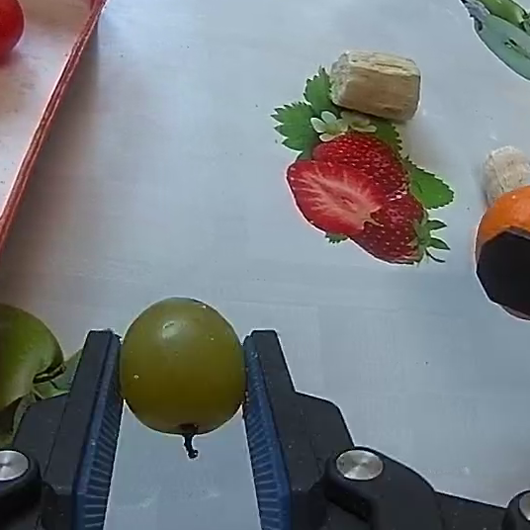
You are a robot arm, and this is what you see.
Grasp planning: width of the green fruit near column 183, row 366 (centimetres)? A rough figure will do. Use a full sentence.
To grasp the green fruit near column 183, row 366, the gripper must open about 3 centimetres.
